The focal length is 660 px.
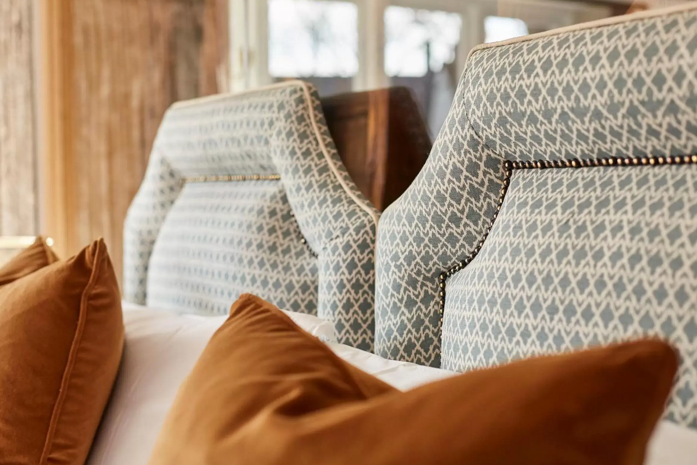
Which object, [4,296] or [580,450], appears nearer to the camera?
[580,450]

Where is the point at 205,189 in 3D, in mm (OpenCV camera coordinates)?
(-347, -103, 1612)

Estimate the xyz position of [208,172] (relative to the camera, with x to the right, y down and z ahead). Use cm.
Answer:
(-34, -15, 163)

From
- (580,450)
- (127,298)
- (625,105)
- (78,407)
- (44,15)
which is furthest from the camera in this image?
(44,15)

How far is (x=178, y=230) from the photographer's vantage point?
5.32 feet

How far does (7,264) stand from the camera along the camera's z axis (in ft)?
4.26

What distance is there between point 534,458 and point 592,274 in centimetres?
34

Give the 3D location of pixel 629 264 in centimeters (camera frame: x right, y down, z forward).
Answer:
(29, 3, 69)

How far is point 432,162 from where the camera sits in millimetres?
983

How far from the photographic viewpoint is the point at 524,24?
1.01 m

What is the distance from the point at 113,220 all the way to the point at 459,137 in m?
1.95

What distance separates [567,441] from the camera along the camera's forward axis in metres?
0.42

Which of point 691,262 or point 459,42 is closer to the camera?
point 691,262

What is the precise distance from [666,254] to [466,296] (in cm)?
29

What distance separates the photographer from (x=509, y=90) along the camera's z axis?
2.75 ft

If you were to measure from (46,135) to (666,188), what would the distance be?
2.38 metres

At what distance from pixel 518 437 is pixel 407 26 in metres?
0.96

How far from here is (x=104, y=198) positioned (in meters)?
2.54

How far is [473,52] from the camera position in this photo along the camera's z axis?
0.94m

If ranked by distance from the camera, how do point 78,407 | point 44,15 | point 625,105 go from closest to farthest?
point 625,105, point 78,407, point 44,15

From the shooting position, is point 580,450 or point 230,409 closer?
point 580,450

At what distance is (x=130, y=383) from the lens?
109 cm
